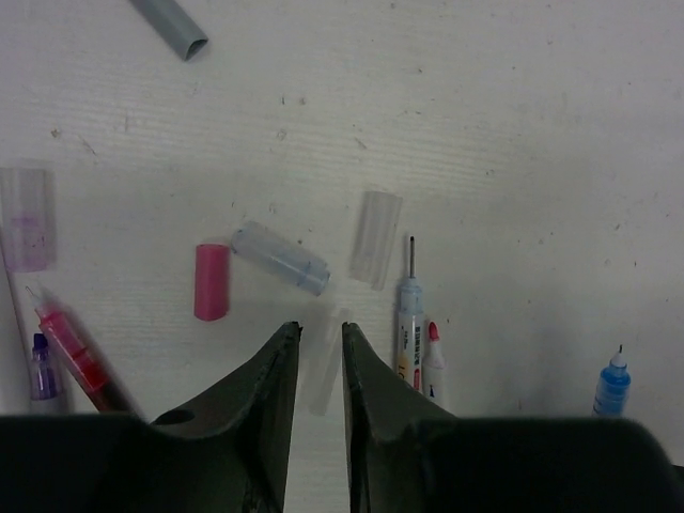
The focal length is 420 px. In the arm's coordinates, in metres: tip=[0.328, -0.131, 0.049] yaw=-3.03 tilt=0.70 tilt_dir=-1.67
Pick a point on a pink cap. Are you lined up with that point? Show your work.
Pink cap: pixel (212, 281)
Spot straight below the gripper: (314, 300)
Gap right in the image ≈ -0.042 m
Gap up in the image ≈ 0.012 m
Image right, in the arm's axes = (cos(yaw), sin(yaw)) = (cos(-3.03), sin(-3.03)) = (-0.994, -0.111)
Image up, in the arm's axes = (-sin(yaw), cos(yaw)) = (0.111, -0.994)
Move = gap right × image right + gap up × image up = -0.042 × (-0.994, -0.111) + 0.012 × (0.111, -0.994) = (0.043, -0.007) m
Target = tip + move = (0.328, -0.131) + (0.043, -0.007) = (0.371, -0.138) m
Distance to move = √(0.043² + (-0.007)²) = 0.044 m
Lined up (within 0.02 m)? 0.044 ≥ 0.02, so no
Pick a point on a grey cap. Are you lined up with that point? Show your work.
Grey cap: pixel (171, 24)
Spot straight below the gripper: (314, 300)
Gap right in the image ≈ -0.052 m
Gap up in the image ≈ 0.108 m
Image right, in the arm's axes = (cos(yaw), sin(yaw)) = (cos(-3.03), sin(-3.03)) = (-0.994, -0.111)
Image up, in the arm's axes = (-sin(yaw), cos(yaw)) = (0.111, -0.994)
Move = gap right × image right + gap up × image up = -0.052 × (-0.994, -0.111) + 0.108 × (0.111, -0.994) = (0.064, -0.102) m
Target = tip + move = (0.328, -0.131) + (0.064, -0.102) = (0.392, -0.233) m
Distance to move = √(0.064² + (-0.102)²) = 0.120 m
Lined up (within 0.02 m)? 0.120 ≥ 0.02, so no
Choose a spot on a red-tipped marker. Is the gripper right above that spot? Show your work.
Red-tipped marker: pixel (432, 358)
Spot straight below the gripper: (314, 300)
Gap right in the image ≈ 0.056 m
Gap up in the image ≈ -0.030 m
Image right, in the arm's axes = (cos(yaw), sin(yaw)) = (cos(-3.03), sin(-3.03)) = (-0.994, -0.111)
Image up, in the arm's axes = (-sin(yaw), cos(yaw)) = (0.111, -0.994)
Move = gap right × image right + gap up × image up = 0.056 × (-0.994, -0.111) + (-0.030) × (0.111, -0.994) = (-0.059, 0.024) m
Target = tip + move = (0.328, -0.131) + (-0.059, 0.024) = (0.269, -0.107) m
Distance to move = √((-0.059)² + 0.024²) = 0.064 m
Lined up (within 0.02 m)? 0.064 ≥ 0.02, so no
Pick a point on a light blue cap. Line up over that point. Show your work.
Light blue cap: pixel (280, 258)
Spot straight below the gripper: (314, 300)
Gap right in the image ≈ -0.014 m
Gap up in the image ≈ 0.020 m
Image right, in the arm's axes = (cos(yaw), sin(yaw)) = (cos(-3.03), sin(-3.03)) = (-0.994, -0.111)
Image up, in the arm's axes = (-sin(yaw), cos(yaw)) = (0.111, -0.994)
Move = gap right × image right + gap up × image up = -0.014 × (-0.994, -0.111) + 0.020 × (0.111, -0.994) = (0.016, -0.018) m
Target = tip + move = (0.328, -0.131) + (0.016, -0.018) = (0.344, -0.149) m
Distance to move = √(0.016² + (-0.018)²) = 0.024 m
Lined up before moving (within 0.02 m)? 0.024 ≥ 0.02, so no
